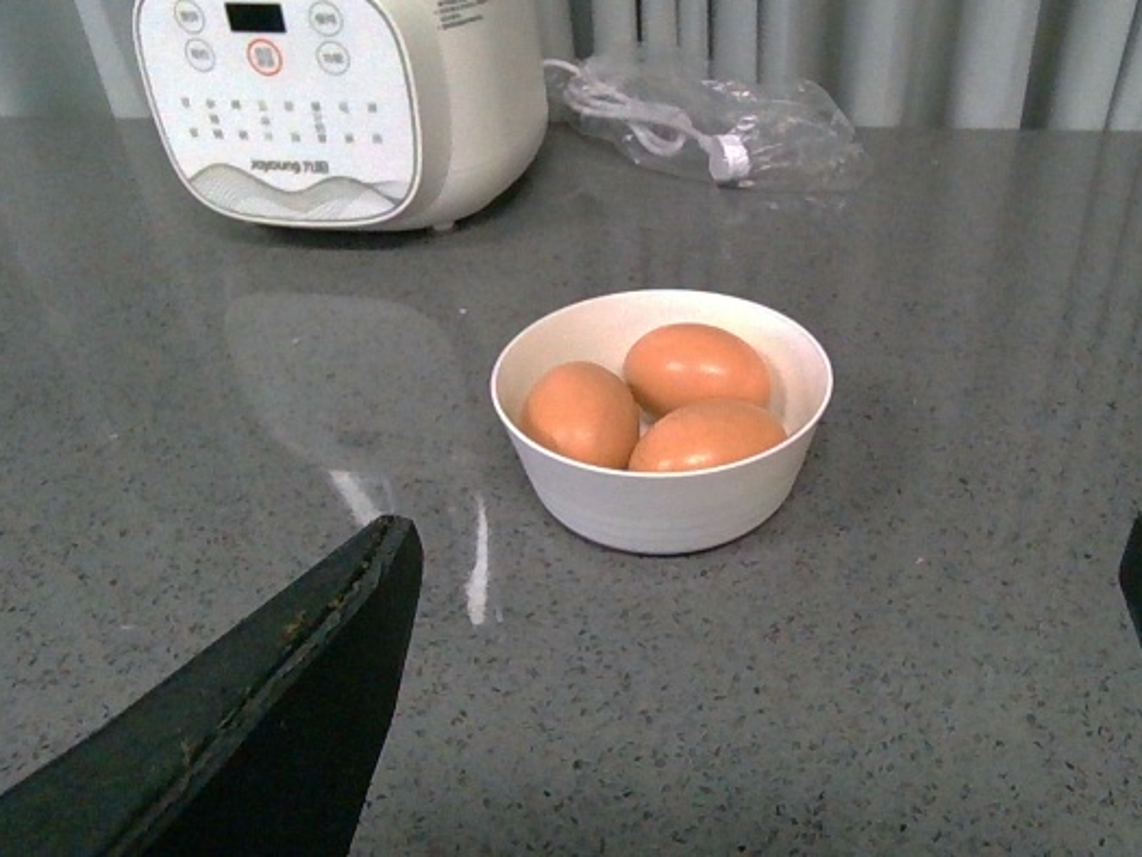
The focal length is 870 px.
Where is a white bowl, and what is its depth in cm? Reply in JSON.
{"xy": [662, 514], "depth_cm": 27.2}
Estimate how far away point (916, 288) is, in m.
0.47
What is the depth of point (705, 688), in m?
0.25
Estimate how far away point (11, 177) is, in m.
0.62
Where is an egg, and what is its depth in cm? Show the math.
Pixel: (579, 412)
Edges: (531, 390), (638, 433)
Size in the image = sqrt((638 - 531)**2 + (433 - 390)**2) = 115 px
Real size ~ 4.2 cm
Depth = focal length * real size / size in the image = 870 * 4.2 / 115 = 31.8 cm
